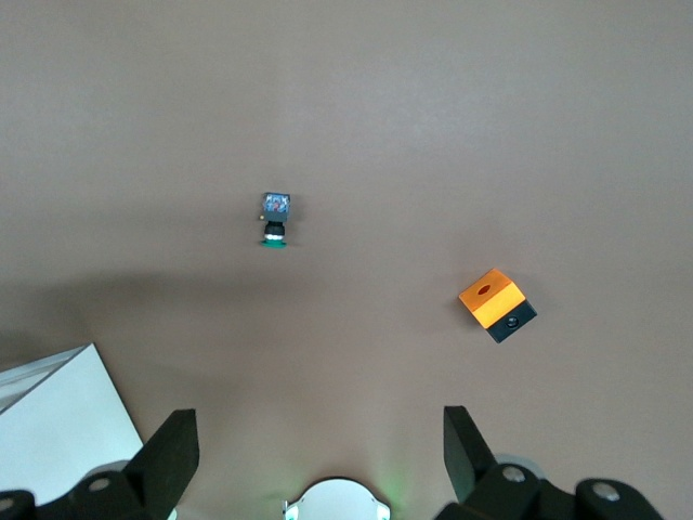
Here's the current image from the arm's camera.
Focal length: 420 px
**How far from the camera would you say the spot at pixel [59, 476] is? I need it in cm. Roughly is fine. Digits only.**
53

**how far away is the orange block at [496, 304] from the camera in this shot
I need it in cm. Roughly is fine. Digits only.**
59

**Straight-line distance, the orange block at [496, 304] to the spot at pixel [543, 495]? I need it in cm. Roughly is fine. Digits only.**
52

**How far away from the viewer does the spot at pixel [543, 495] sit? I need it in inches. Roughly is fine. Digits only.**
4

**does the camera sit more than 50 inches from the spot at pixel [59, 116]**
no

